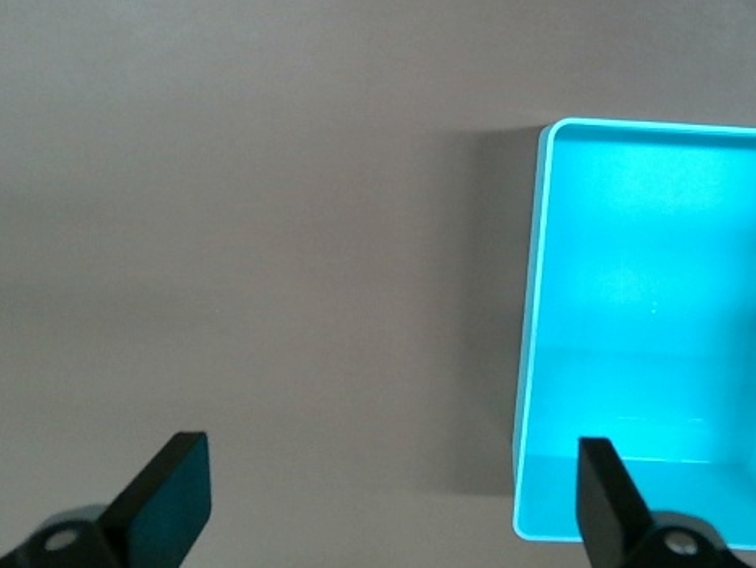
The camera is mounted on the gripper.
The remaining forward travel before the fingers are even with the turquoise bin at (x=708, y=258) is 34.4cm.
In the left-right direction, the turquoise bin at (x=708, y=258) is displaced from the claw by 23.2cm to the right.
